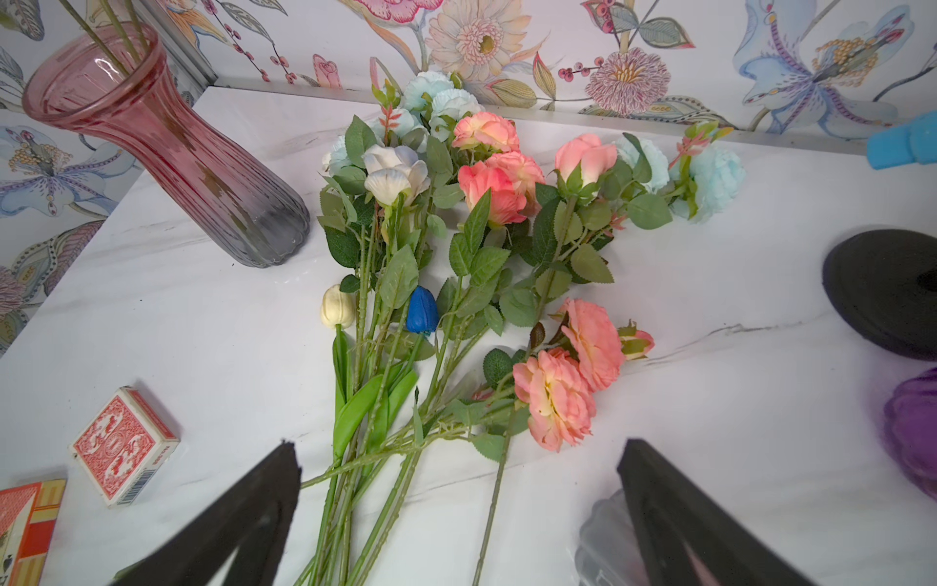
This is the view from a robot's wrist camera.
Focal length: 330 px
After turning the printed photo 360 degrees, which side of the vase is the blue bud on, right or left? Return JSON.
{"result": "right"}
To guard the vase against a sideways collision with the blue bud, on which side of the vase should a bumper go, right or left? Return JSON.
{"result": "right"}
